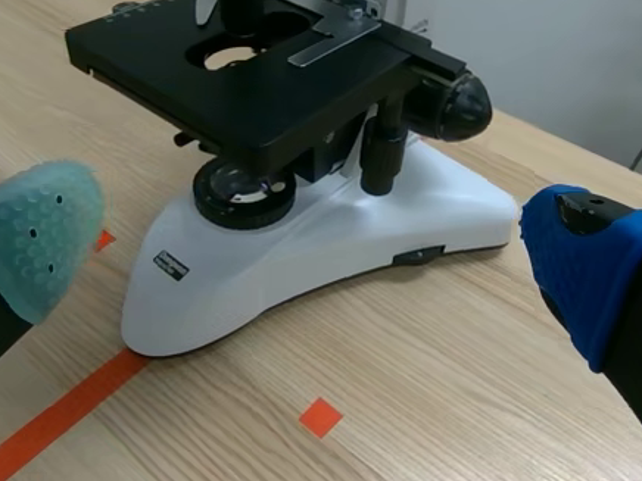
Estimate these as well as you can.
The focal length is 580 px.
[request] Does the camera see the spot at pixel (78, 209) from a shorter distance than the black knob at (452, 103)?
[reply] yep
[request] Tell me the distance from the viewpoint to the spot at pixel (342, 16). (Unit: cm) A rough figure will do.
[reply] 32
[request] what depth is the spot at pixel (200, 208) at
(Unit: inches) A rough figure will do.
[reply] 14
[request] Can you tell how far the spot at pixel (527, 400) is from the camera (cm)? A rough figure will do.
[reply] 38
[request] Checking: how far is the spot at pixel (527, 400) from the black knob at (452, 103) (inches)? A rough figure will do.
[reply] 8
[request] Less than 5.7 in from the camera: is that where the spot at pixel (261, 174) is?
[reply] nope
